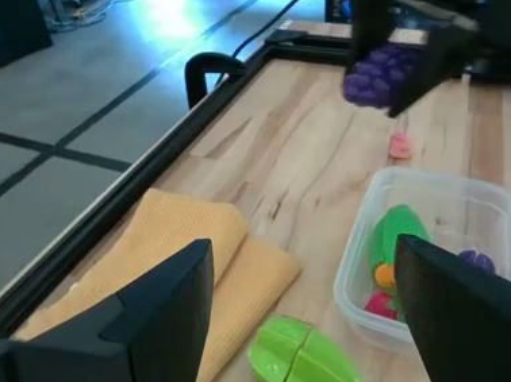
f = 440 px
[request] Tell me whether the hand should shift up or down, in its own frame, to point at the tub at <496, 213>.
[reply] down
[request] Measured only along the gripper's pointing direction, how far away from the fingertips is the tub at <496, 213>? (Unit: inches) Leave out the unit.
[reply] 9.6
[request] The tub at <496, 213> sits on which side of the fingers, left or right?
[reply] right
